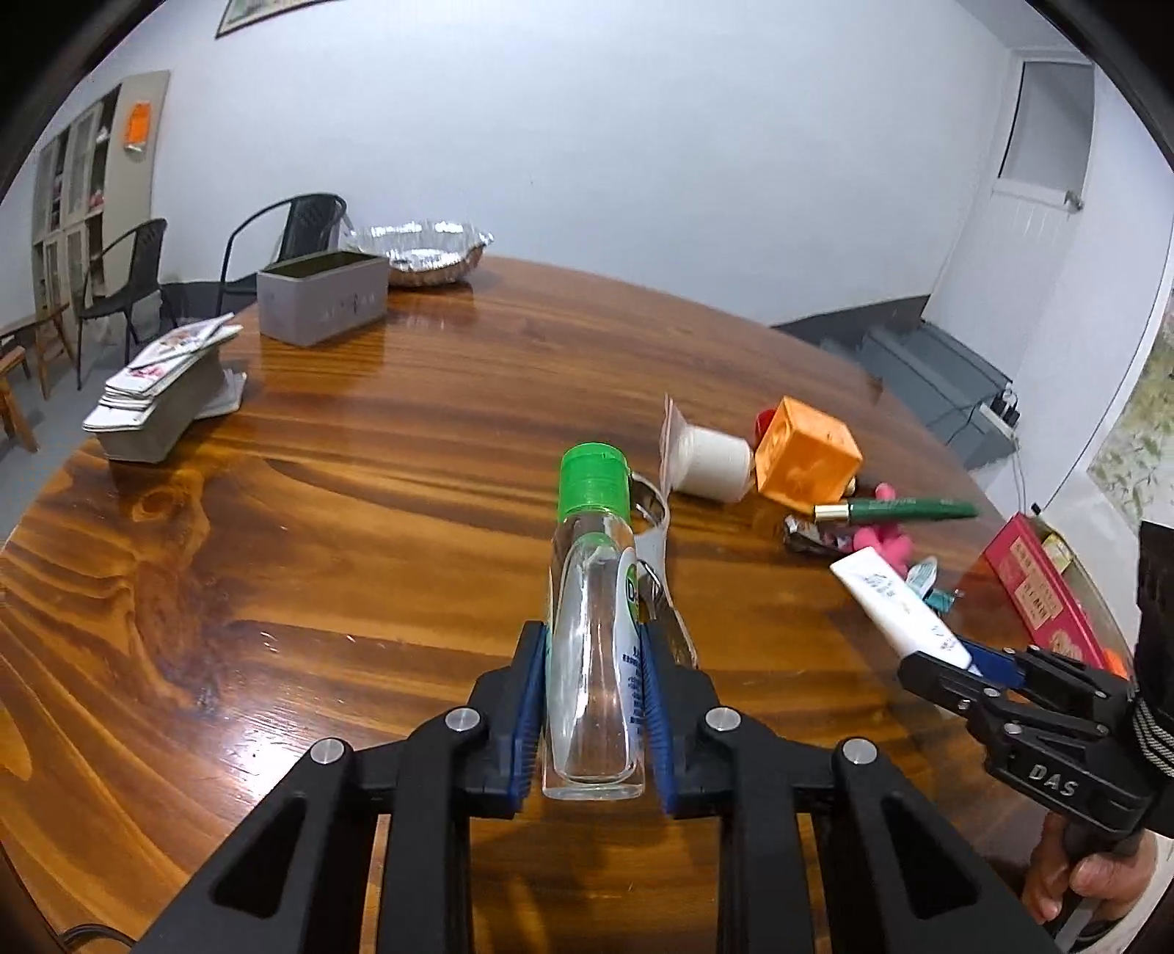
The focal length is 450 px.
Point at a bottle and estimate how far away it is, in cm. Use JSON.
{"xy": [593, 740], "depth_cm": 9.1}
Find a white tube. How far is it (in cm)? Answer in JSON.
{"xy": [910, 627], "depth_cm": 16.7}
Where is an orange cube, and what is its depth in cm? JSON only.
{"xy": [808, 459], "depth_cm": 26.1}
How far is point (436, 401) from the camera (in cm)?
27.3
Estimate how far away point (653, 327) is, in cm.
50.4
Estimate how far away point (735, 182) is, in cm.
138.0
